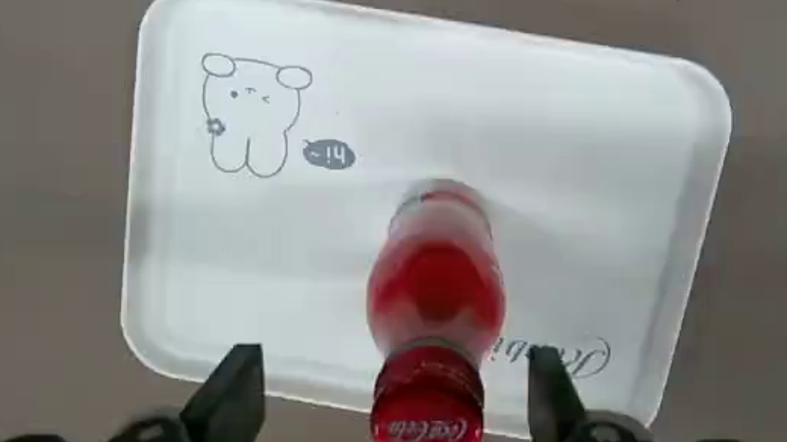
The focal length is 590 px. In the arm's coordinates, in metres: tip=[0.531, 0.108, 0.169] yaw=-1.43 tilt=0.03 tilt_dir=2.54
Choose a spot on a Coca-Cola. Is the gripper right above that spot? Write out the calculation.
Coca-Cola: pixel (435, 288)
Going straight down, the gripper lands at: (398, 365)
Error right in the picture ~ 0.009 m
Error up in the picture ~ 0.008 m
Picture right, in the arm's axes = (cos(yaw), sin(yaw)) = (cos(-1.43), sin(-1.43)) = (0.140, -0.990)
Picture up, in the arm's axes = (-sin(yaw), cos(yaw)) = (0.990, 0.140)
Move = error right * picture right + error up * picture up = 0.009 * (0.140, -0.990) + 0.008 * (0.990, 0.140) = (0.009, -0.008) m
New position = tip + move = (0.531, 0.108) + (0.009, -0.008) = (0.540, 0.100) m
Length of the move = sqrt(0.009**2 + (-0.008)**2) = 0.012 m
Lined up (within 0.02 m)? 0.012 < 0.02, so yes
